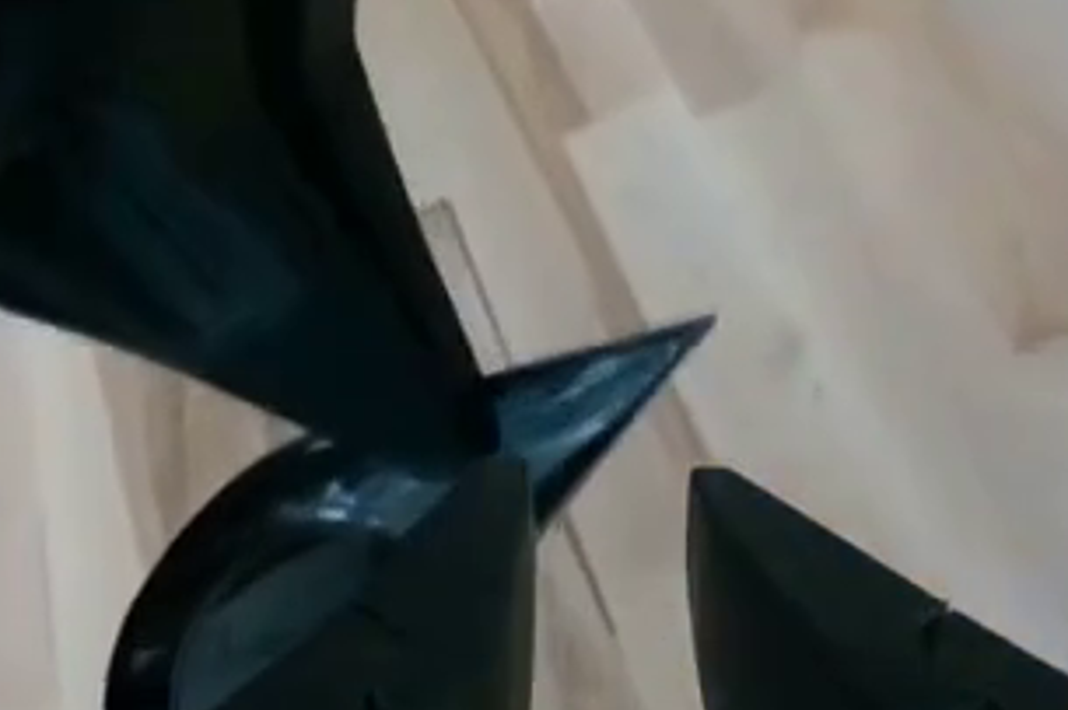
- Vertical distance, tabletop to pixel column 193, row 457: 0.00 meters.
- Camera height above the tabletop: 0.30 meters.
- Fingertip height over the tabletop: 0.20 meters.
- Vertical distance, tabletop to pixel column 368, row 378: 0.19 meters.
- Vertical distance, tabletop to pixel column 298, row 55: 0.21 meters.
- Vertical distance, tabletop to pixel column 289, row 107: 0.21 meters.
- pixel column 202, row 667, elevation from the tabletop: 0.17 meters.
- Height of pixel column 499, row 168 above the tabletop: 0.00 meters.
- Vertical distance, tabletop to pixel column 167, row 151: 0.22 meters.
